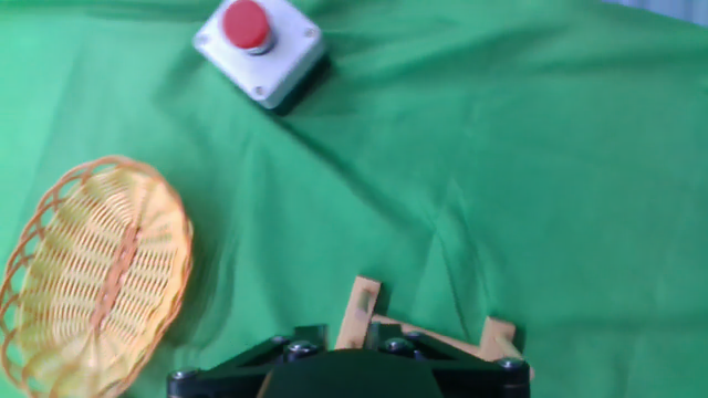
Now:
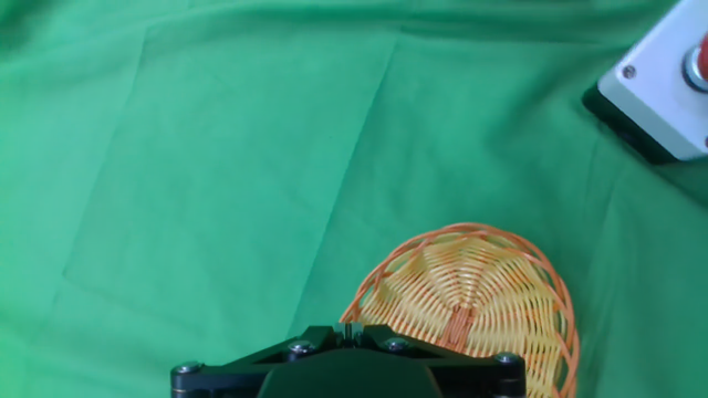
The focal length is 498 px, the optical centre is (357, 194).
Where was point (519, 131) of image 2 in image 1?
[182, 91]
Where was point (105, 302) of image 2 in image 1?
out of view
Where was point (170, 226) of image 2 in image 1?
out of view
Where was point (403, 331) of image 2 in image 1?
[87, 245]
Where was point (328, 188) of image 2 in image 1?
[40, 137]
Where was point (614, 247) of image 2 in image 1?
[248, 179]
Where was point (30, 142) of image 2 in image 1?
out of view
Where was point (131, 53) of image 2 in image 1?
out of view
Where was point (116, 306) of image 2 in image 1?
out of view
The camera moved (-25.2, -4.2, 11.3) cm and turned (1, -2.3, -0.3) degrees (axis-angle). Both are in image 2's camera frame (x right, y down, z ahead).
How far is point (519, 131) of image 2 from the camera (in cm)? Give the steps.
Same point in image 1: (182, 91)
Lens distortion: small
With the camera's turn undone = (182, 91) rotated by (-1, 2.3, 0.3) degrees = (205, 100)
Parallax in x = 205 - 519 = -314 px
Pixels from centre = 205 - 357 = -152 px
Depth = (focal length · move right - pixels from centre · move ahead) / parallax = (498 · (-25.2) - (-152) · 11.3) / (-314) = (-12549.6 - (-1717.6)) / (-314) = -10832 / (-314) = 34.5 cm
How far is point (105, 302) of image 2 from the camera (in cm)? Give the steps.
Same point in image 1: out of view, so can't triangulate
Depth ≈ 37.9 cm
